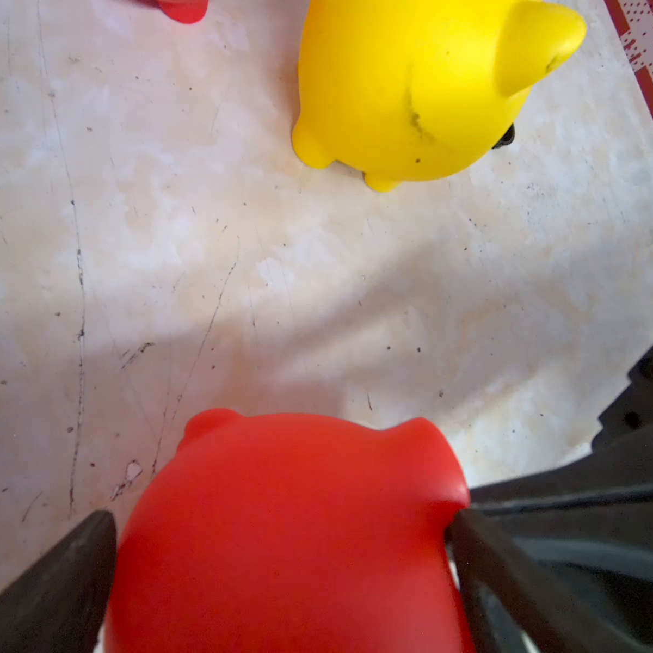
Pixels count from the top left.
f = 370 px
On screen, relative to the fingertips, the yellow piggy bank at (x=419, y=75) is higher.
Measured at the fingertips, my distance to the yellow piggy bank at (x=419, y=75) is 164 mm.
